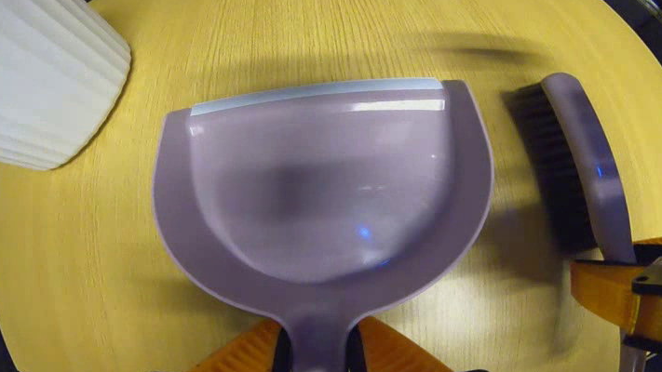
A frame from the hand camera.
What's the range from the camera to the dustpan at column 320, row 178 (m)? 0.169
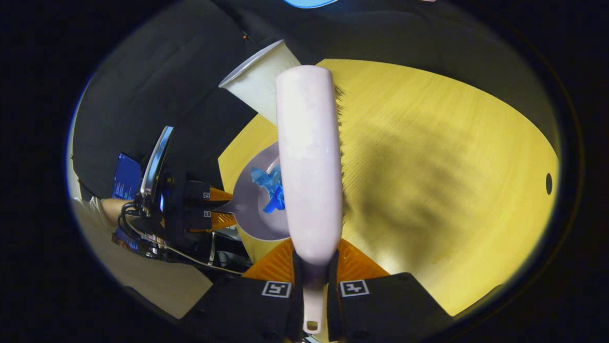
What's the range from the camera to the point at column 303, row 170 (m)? 0.092
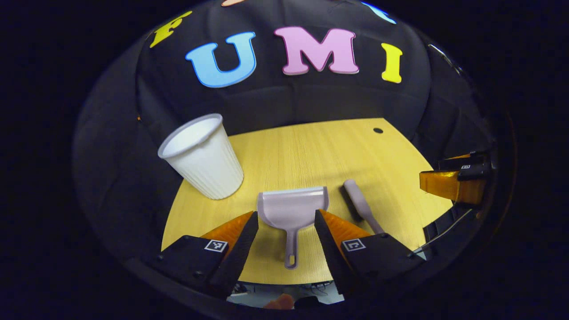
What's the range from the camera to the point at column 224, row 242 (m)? 0.080
